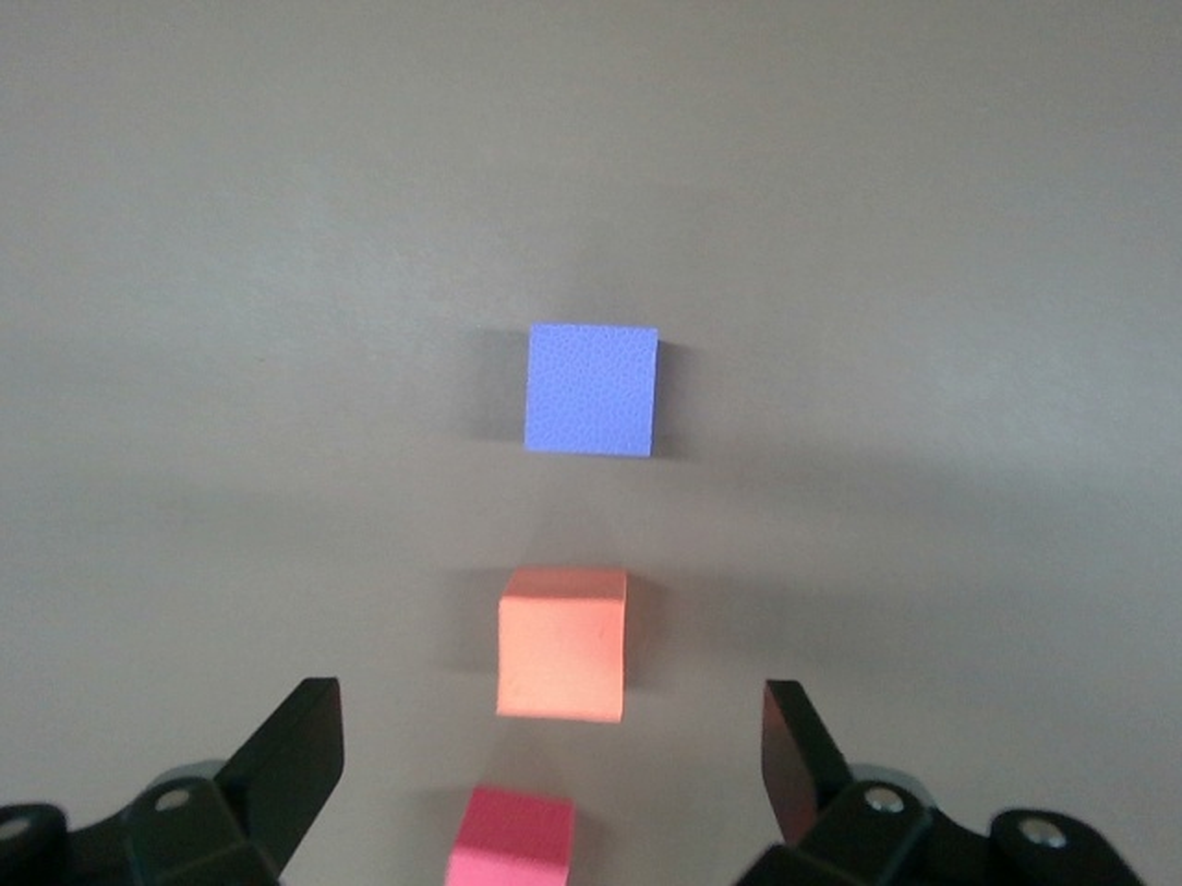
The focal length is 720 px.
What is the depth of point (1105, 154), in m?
0.378
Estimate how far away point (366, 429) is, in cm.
40.4
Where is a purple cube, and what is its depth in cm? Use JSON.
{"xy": [591, 390], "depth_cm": 34.0}
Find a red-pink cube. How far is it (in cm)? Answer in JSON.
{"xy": [510, 835], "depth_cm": 38.6}
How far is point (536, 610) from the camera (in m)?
0.351
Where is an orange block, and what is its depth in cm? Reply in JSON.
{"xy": [560, 645], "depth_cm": 35.2}
